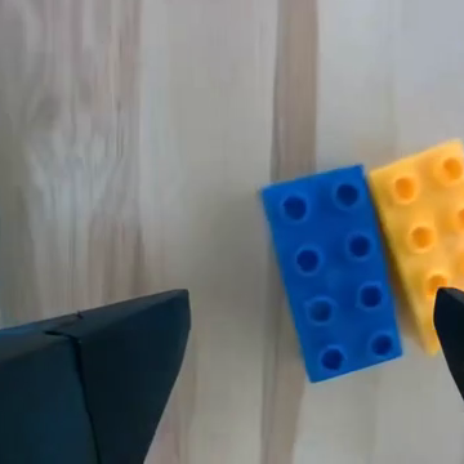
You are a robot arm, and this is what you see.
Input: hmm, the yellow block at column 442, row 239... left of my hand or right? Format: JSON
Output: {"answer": "right"}
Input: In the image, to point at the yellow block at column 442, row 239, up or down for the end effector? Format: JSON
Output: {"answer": "up"}
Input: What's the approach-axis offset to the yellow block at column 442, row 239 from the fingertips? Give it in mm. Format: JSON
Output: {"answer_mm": 23}
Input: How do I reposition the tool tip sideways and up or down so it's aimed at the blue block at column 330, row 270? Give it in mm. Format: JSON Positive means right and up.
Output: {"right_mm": 6, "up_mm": 4}
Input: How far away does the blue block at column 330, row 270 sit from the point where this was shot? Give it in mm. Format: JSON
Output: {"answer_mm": 123}
